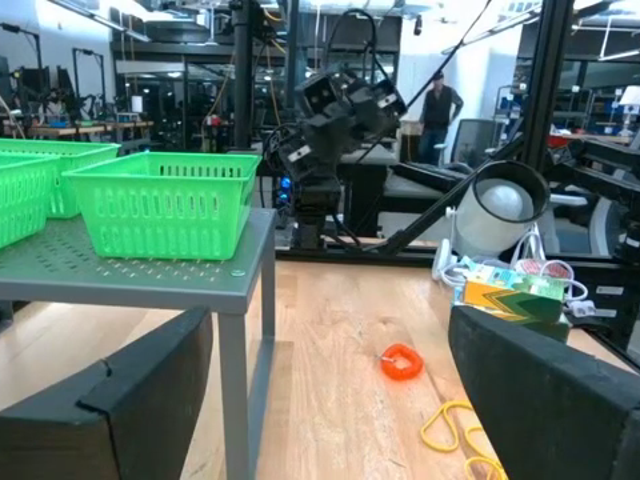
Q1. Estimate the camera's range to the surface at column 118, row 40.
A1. 4.362 m or so.

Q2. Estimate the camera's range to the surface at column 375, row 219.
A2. 1.169 m or so.

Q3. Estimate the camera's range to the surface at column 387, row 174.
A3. 1.137 m or so.

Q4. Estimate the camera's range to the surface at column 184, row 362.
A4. 0.084 m or so.

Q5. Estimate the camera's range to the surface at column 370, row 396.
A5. 0.407 m or so.

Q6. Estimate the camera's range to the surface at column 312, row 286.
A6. 0.664 m or so.

